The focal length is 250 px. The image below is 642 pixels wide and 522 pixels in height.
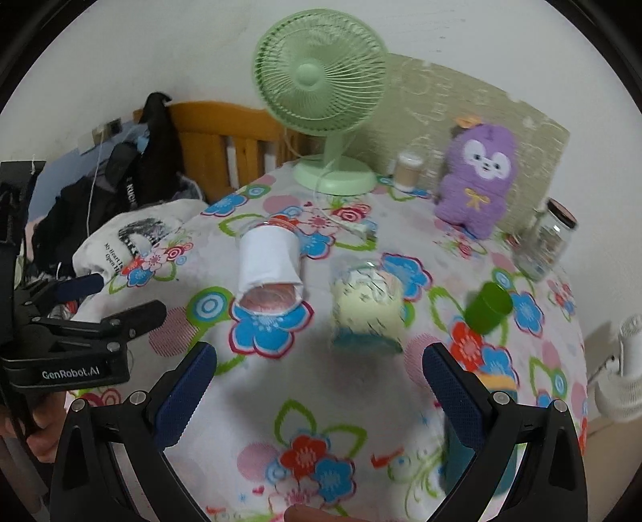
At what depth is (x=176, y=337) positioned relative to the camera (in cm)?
21.9

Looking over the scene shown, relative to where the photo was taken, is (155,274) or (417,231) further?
(417,231)

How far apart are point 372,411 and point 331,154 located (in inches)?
16.99

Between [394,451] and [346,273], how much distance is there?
16.5 centimetres

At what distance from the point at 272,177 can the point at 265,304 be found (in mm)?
311

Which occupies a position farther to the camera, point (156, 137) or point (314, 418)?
point (156, 137)

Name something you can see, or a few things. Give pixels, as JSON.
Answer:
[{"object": "white fan", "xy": [626, 370]}]

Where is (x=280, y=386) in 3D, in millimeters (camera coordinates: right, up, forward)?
(-34, -99, 200)

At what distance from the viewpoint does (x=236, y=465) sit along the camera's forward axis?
0.479ft

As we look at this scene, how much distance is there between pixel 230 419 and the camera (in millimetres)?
174

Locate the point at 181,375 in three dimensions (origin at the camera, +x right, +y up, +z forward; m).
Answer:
(-0.052, -0.038, 0.077)

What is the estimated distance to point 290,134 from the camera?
1.696ft

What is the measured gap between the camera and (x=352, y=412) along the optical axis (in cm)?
18.8

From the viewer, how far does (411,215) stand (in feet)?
1.345

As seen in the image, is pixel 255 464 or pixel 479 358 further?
pixel 479 358

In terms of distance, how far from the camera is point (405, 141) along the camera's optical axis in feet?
1.468

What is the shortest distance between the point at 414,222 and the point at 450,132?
0.718 ft

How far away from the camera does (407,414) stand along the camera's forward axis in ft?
0.613
